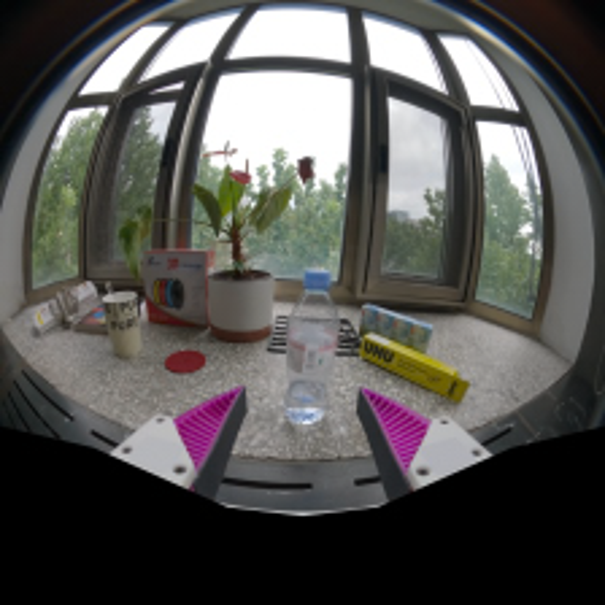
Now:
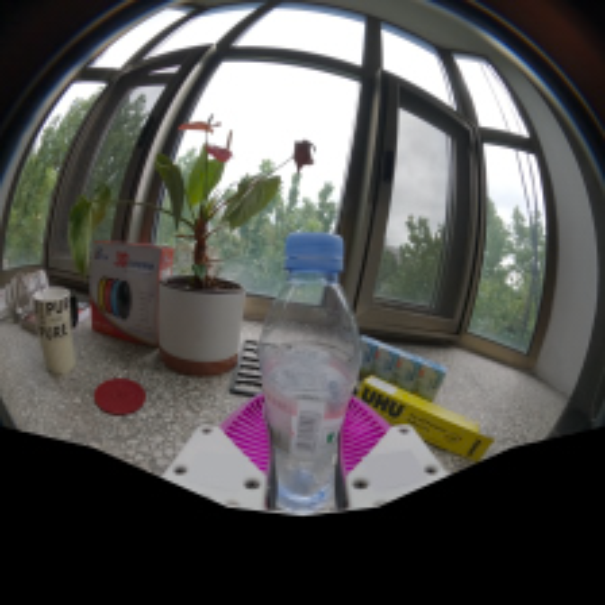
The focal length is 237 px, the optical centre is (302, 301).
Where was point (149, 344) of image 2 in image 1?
[201, 325]
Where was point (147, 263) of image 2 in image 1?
[195, 264]
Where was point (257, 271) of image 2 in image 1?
[283, 256]
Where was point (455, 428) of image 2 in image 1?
[434, 370]
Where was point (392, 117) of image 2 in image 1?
[383, 112]
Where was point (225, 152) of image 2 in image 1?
[245, 176]
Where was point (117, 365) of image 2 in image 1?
[178, 343]
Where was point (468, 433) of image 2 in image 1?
[446, 375]
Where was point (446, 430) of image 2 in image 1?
[428, 372]
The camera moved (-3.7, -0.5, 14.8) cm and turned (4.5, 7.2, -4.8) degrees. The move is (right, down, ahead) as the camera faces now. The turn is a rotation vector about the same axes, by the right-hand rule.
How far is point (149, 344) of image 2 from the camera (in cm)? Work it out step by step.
Same point in image 1: (201, 325)
Lens distortion: too large to triangulate
Depth ≈ 41.5 cm
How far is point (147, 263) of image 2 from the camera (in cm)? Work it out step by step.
Same point in image 1: (195, 264)
Lens distortion: too large to triangulate
Depth ≈ 38.3 cm
